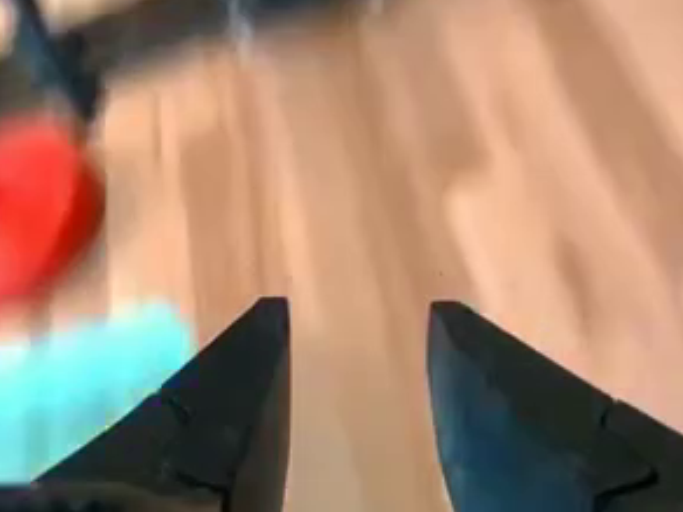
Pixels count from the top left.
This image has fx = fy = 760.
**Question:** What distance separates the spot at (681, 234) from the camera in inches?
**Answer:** about 16.2 inches

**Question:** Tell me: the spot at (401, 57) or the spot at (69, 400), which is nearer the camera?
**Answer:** the spot at (69, 400)

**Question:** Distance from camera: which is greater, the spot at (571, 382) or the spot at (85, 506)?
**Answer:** the spot at (571, 382)

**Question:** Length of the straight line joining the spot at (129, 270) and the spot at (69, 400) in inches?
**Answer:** about 3.7 inches

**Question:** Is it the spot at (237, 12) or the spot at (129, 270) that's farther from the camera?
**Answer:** the spot at (237, 12)

